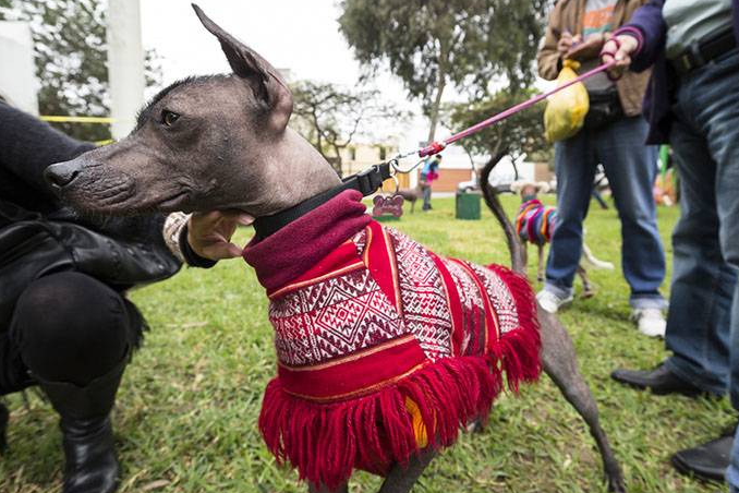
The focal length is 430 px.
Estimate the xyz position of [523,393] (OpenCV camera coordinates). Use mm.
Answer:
(729, 690, 2065)

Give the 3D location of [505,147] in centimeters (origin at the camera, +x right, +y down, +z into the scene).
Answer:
(44, -32, 137)

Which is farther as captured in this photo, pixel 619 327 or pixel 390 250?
pixel 619 327

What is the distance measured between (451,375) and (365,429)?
0.22 meters

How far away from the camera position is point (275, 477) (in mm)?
1531

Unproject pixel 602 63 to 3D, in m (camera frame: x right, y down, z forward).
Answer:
(0.92, -0.72, 1.67)

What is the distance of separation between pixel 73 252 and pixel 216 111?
85 centimetres

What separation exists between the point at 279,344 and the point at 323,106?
1344 cm

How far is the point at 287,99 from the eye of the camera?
96cm

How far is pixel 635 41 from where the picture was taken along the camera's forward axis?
1570mm

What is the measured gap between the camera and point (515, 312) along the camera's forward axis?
131cm

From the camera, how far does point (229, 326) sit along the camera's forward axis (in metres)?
2.80

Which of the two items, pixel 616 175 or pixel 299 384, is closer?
pixel 299 384

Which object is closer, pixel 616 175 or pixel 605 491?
pixel 605 491

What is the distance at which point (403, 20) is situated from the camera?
16.1 meters

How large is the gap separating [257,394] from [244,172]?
143 cm

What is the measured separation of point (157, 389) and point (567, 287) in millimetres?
2631

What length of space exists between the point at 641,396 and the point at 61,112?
21441 millimetres

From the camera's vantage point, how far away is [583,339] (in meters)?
2.60

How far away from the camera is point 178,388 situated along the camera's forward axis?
2.11 metres

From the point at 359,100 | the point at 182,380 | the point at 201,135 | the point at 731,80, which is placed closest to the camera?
the point at 201,135

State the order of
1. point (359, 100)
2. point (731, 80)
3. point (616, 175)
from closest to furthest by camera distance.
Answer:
point (731, 80) < point (616, 175) < point (359, 100)

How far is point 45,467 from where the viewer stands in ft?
5.16
